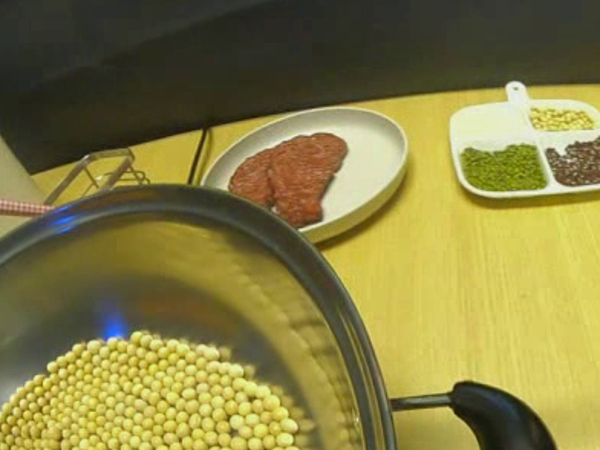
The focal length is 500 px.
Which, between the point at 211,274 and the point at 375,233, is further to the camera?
the point at 375,233

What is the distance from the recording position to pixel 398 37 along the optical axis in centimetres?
51.2

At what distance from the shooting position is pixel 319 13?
0.506m

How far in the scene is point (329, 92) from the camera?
584 millimetres

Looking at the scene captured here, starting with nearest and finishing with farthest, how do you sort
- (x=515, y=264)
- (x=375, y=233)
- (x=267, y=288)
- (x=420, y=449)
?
(x=267, y=288)
(x=420, y=449)
(x=515, y=264)
(x=375, y=233)

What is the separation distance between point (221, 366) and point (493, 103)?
1.377ft

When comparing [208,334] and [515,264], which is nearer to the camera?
[208,334]

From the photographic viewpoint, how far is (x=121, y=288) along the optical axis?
23.0 centimetres

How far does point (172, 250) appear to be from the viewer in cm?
20.9

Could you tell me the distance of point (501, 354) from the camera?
0.286 m

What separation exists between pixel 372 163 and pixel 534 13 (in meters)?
0.264

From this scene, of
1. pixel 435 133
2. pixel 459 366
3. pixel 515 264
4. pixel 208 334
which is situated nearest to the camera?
pixel 208 334

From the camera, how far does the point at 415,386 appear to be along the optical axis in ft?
0.956

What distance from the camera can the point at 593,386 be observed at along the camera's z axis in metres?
0.243

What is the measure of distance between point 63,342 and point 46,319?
0.016 m

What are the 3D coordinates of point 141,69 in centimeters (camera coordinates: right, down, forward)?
(-21.4, -22.6, 58.7)

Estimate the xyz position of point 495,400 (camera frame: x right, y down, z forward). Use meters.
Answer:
(0.047, 0.050, 0.108)

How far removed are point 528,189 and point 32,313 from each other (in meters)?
0.372

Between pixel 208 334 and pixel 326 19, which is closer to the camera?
pixel 208 334

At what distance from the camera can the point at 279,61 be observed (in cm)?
56.1

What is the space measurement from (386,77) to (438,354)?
0.388 m

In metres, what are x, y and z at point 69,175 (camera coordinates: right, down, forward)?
(-0.240, -0.063, 0.466)

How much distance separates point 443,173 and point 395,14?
0.715 ft
